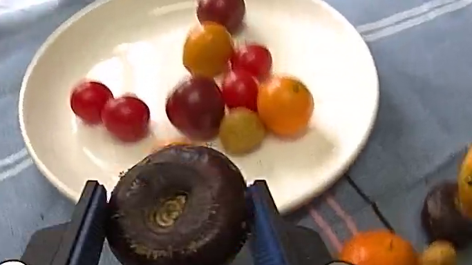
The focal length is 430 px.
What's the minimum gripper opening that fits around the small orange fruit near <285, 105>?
Maybe 0.035m.
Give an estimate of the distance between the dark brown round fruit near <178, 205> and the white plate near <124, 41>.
About 0.270m.
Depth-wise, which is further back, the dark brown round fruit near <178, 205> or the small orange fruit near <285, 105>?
That's the small orange fruit.
